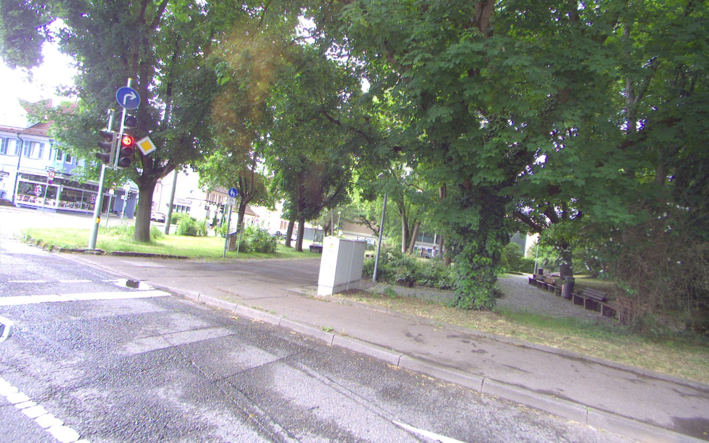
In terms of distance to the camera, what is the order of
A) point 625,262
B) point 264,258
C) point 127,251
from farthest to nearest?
point 264,258, point 127,251, point 625,262

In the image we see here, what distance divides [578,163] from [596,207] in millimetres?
777

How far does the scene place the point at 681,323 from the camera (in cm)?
938

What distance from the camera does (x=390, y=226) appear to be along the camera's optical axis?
46159 millimetres

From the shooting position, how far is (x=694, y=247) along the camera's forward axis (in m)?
7.08

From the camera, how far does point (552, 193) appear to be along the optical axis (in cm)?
779

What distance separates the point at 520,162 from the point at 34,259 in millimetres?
11431

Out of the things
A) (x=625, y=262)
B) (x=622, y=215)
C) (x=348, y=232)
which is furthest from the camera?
(x=348, y=232)

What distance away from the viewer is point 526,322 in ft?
27.6

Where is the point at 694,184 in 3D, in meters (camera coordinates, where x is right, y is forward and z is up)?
(8.37, 9.01, 1.13)

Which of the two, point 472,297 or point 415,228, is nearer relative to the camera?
point 472,297

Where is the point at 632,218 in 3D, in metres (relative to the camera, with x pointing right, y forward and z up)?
(4.18, 5.52, 0.19)

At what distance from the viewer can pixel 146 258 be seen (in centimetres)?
1151

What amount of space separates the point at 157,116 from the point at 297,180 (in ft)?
43.1

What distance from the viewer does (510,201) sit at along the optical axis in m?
8.40

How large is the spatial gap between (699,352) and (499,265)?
13.0 feet

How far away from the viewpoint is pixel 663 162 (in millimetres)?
6943

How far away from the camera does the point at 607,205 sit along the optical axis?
20.0 feet

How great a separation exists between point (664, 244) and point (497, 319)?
3.29m

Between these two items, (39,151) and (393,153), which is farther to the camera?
(39,151)

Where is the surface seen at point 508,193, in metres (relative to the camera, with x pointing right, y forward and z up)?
(2.96, 7.10, 0.71)

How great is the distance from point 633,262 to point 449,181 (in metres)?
4.16

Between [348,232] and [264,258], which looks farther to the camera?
[348,232]
